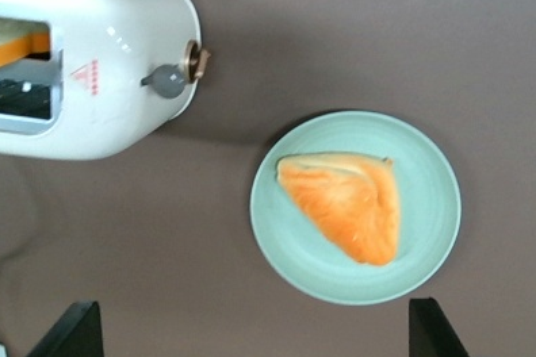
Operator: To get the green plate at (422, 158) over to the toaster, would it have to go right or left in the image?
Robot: left
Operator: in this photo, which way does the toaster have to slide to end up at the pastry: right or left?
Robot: right
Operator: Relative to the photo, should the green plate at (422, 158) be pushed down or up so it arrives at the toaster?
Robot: up
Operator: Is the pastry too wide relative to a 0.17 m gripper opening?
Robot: nope
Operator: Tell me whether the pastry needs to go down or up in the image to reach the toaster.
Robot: up
